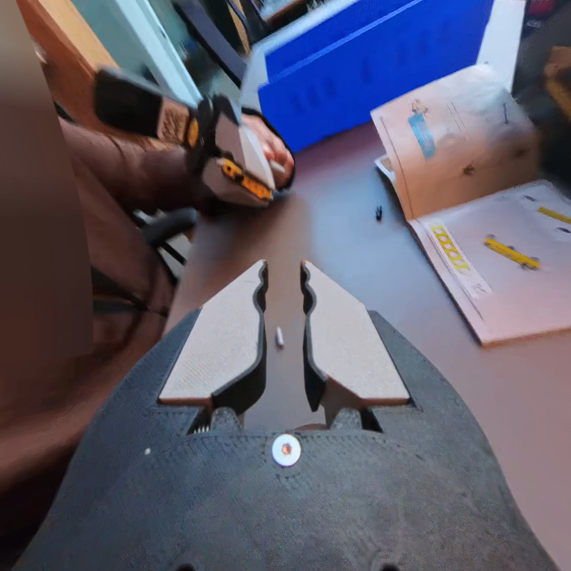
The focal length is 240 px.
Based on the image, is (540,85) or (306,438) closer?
(306,438)

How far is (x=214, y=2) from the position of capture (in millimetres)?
4140

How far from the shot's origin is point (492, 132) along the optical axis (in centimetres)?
19.1

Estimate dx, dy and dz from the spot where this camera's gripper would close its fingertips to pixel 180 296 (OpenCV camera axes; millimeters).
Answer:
(-127, 28, 138)

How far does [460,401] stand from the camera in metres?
0.064

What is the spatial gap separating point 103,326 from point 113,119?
21.7 centimetres

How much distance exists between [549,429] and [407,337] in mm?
75

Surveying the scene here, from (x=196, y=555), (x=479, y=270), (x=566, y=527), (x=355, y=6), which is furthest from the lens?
(x=355, y=6)

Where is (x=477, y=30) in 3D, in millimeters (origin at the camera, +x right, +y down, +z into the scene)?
(222, -295, 277)

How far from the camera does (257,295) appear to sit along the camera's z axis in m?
0.104

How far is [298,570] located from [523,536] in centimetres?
4.1

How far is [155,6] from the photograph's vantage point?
4023mm

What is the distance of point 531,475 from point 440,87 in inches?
11.27

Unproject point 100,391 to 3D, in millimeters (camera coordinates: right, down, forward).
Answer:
(-205, 117, 264)

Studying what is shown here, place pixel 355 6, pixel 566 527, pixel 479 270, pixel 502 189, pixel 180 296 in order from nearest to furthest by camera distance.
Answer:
pixel 566 527 → pixel 479 270 → pixel 502 189 → pixel 180 296 → pixel 355 6

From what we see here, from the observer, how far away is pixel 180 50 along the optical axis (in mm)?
4468

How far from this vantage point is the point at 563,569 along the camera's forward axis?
96 mm

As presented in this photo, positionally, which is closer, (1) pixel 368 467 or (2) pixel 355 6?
(1) pixel 368 467

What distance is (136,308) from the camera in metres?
0.317

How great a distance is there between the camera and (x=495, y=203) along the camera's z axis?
7.57 inches

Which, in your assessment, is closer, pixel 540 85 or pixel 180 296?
pixel 540 85

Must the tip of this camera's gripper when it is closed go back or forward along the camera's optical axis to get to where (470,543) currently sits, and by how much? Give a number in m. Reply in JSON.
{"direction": "back", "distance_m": 0.114}

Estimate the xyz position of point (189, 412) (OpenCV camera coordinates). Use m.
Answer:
(-0.024, 0.032, 0.060)

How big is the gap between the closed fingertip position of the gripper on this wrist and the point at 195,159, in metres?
0.175

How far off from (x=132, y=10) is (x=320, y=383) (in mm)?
5306

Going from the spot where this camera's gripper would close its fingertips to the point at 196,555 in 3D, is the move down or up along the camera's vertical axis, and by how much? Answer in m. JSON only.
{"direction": "down", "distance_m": 0.056}

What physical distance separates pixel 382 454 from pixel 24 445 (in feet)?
1.003
